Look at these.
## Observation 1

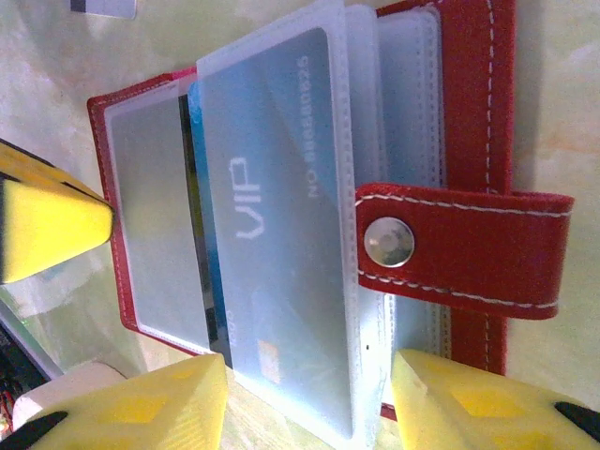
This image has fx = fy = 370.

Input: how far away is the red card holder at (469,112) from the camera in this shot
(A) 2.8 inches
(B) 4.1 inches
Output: (A) 2.8 inches
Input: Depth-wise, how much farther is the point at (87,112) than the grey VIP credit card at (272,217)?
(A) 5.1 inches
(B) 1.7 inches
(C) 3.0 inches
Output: (C) 3.0 inches
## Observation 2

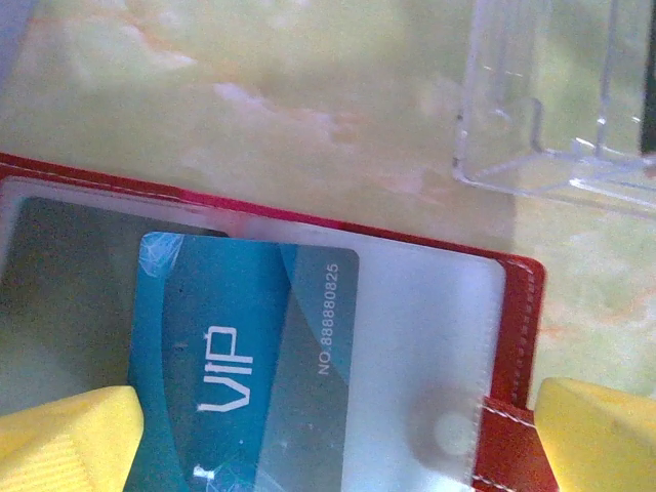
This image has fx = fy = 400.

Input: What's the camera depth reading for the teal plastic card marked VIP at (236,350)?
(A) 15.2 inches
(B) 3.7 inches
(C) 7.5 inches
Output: (B) 3.7 inches
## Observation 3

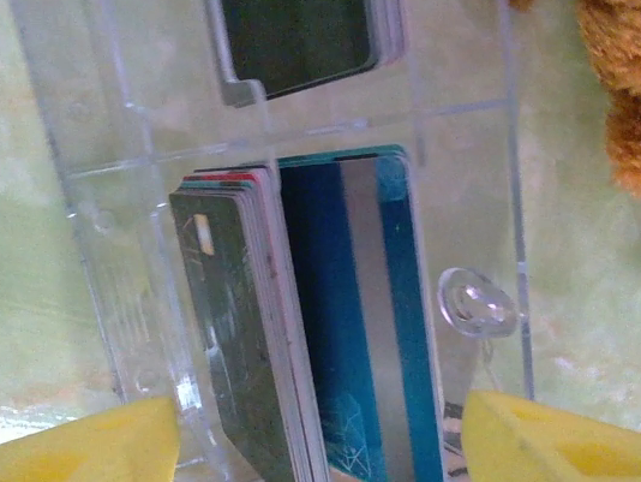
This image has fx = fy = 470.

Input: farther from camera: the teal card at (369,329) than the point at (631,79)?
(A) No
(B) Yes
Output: (A) No
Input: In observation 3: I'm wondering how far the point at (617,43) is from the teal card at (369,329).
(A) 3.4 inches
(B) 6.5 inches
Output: (B) 6.5 inches
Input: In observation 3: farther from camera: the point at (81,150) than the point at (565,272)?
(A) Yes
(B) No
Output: (B) No
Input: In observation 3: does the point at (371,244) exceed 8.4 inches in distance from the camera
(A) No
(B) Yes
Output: (A) No
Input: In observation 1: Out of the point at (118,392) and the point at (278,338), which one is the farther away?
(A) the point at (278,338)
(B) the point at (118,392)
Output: (A) the point at (278,338)
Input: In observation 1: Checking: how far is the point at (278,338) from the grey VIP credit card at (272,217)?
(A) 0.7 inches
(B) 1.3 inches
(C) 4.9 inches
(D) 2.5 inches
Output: (B) 1.3 inches
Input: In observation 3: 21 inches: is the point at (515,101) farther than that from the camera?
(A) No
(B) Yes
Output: (A) No
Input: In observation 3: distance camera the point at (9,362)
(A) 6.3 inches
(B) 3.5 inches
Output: (A) 6.3 inches
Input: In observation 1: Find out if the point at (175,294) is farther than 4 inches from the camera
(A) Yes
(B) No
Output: (A) Yes
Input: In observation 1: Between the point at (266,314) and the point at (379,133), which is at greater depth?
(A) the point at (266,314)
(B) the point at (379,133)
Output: (A) the point at (266,314)
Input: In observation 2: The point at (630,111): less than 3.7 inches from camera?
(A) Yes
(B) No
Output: (B) No
